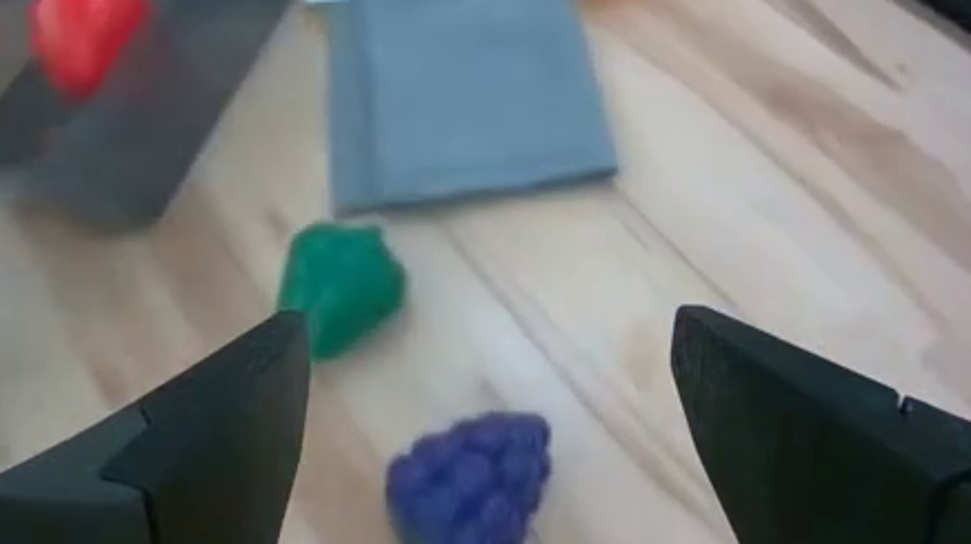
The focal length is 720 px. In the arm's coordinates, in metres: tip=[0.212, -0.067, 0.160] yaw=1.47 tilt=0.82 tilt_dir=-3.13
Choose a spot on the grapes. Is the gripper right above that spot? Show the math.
Grapes: at (469, 489)
Going straight down, the gripper lands at: (509, 456)
Offset right in the picture ≈ -0.013 m
Offset up in the picture ≈ -0.011 m
Picture right, in the arm's axes = (cos(yaw), sin(yaw)) = (cos(1.47), sin(1.47)) = (0.101, 0.995)
Picture up, in the arm's axes = (-sin(yaw), cos(yaw)) = (-0.995, 0.101)
Move = offset right · picture right + offset up · picture up = -0.013 · (0.101, 0.995) + (-0.011) · (-0.995, 0.101) = (0.010, -0.014) m
Goal = tip + move = (0.212, -0.067) + (0.010, -0.014) = (0.222, -0.081) m
Length of the move = √(0.010² + (-0.014)²) = 0.017 m
Lined up (within 0.02 m)? 0.017 < 0.02, so yes
